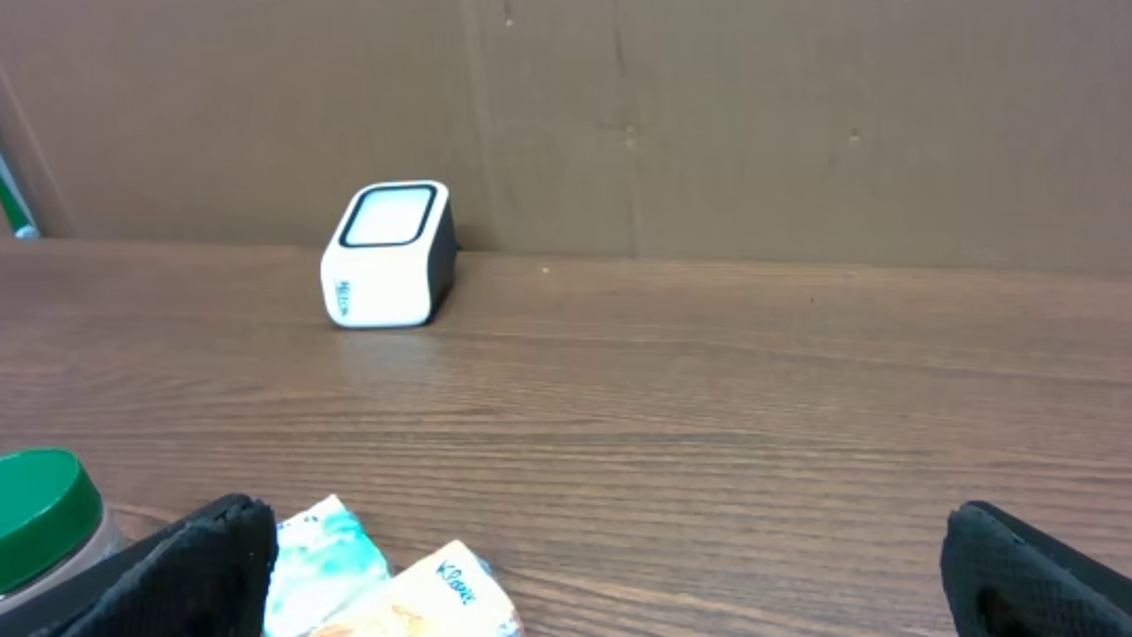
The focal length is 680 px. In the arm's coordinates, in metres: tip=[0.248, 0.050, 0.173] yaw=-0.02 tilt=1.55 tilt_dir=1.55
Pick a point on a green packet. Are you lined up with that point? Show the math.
Green packet: pixel (330, 568)
Spot straight below the gripper: below the image
Offset right in the image ≈ -0.138 m
Offset up in the image ≈ 0.138 m
Image right, in the arm's axes = (cos(yaw), sin(yaw)) = (cos(-0.02), sin(-0.02)) = (1.000, -0.020)
Image up, in the arm's axes = (-sin(yaw), cos(yaw)) = (0.020, 1.000)
Move = offset right × image right + offset up × image up = -0.138 × (1.000, -0.020) + 0.138 × (0.020, 1.000) = (-0.135, 0.141) m
New position = tip + move = (0.248, 0.050) + (-0.135, 0.141) = (0.113, 0.191) m
Length of the move = √((-0.135)² + 0.141²) = 0.195 m
Lined up (within 0.02 m)? 0.195 ≥ 0.02, so no
